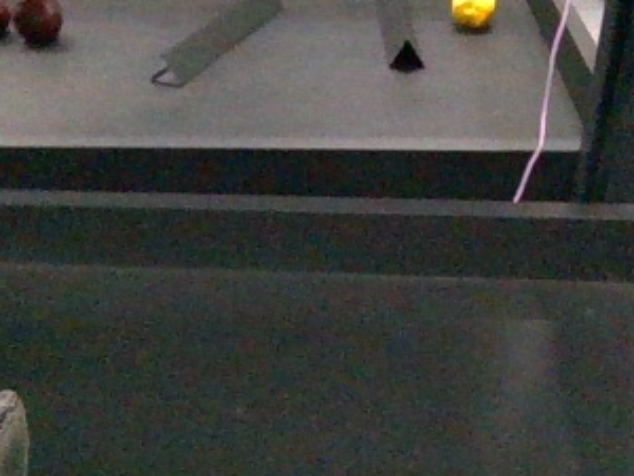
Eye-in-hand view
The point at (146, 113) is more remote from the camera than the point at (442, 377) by 39 centimetres.
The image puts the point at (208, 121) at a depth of 103 centimetres.
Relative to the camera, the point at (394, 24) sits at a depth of 125 centimetres.
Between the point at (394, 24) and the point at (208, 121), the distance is 37 centimetres.
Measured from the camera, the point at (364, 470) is 60 centimetres away.
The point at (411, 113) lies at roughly 104 centimetres from the camera.
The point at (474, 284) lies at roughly 77 centimetres from the camera.
